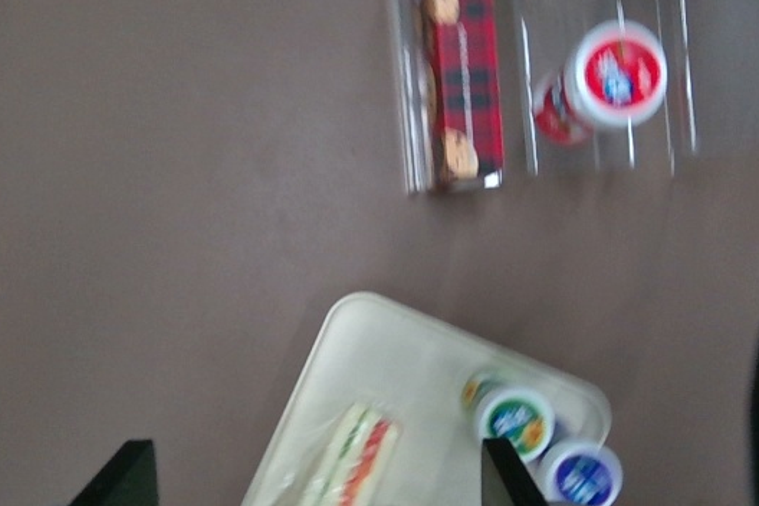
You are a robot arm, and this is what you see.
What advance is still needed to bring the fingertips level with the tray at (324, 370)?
~32.4 centimetres.

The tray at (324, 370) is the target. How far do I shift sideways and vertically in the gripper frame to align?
2.2 centimetres to the left; 9.1 centimetres down.

